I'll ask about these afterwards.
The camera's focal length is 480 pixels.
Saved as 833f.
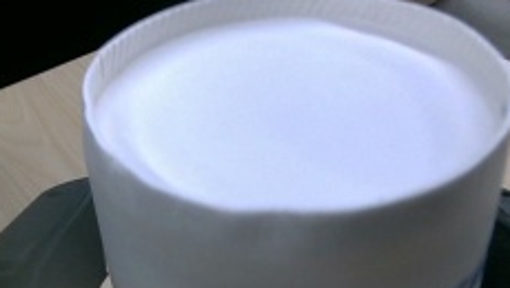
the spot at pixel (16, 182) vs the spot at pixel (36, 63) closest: The spot at pixel (16, 182)
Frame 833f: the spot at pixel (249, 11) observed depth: 3.6 inches
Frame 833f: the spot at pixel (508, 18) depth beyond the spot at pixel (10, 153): 48.6 inches
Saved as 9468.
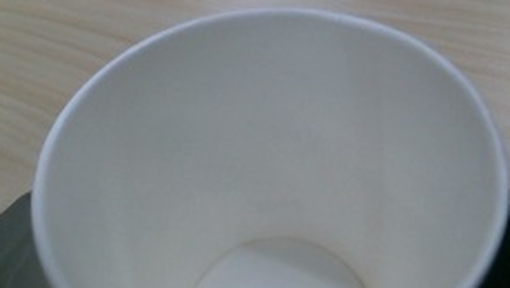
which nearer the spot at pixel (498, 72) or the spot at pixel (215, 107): The spot at pixel (215, 107)
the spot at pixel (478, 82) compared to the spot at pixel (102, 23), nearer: The spot at pixel (478, 82)
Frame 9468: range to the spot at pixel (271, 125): 4.2 inches
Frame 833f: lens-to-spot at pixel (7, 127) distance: 15.8 inches
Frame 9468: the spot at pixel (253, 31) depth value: 3.7 inches
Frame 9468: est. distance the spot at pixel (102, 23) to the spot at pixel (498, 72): 7.3 inches
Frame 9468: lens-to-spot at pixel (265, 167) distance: 4.6 inches
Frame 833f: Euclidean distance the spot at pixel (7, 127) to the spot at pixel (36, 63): 17.8 inches
